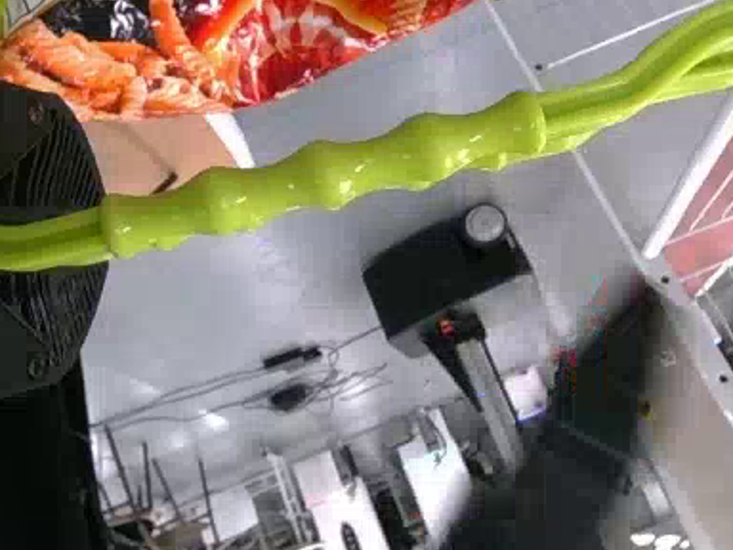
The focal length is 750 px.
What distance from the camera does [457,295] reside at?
260.7 centimetres

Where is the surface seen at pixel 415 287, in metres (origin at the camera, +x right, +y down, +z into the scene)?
(0.172, 0.041, 2.667)

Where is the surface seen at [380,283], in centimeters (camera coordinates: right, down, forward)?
(5.1, 2.8, 271.8)

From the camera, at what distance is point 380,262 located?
2.742 m

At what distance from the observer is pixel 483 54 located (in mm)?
1902

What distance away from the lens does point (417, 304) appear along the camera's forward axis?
2.651 m

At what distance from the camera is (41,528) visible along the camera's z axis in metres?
1.156

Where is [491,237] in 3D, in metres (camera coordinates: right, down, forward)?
(0.428, -0.130, 2.579)

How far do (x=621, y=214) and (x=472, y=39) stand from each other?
139.7 centimetres

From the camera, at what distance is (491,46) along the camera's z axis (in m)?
1.875

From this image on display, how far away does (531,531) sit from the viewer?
25.8cm

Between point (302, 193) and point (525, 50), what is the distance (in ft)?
1.685

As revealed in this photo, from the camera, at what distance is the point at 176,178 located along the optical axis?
165.9 cm

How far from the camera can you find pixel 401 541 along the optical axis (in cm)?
575.6

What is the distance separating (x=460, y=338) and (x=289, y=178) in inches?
105.19
